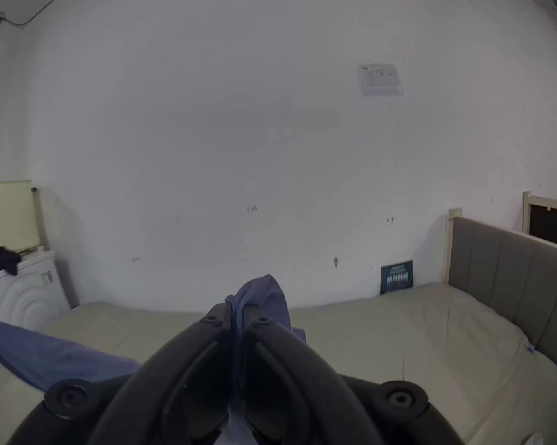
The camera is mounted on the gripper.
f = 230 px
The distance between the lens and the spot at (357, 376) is 548 millimetres.
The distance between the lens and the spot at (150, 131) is 899 millimetres.
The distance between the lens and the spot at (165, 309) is 1060 millimetres.
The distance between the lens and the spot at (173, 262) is 1013 millimetres.
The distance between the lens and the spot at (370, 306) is 913 millimetres.
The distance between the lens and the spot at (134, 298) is 1056 millimetres.
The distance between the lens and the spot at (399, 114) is 900 millimetres.
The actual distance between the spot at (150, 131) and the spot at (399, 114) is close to 1173 millimetres.
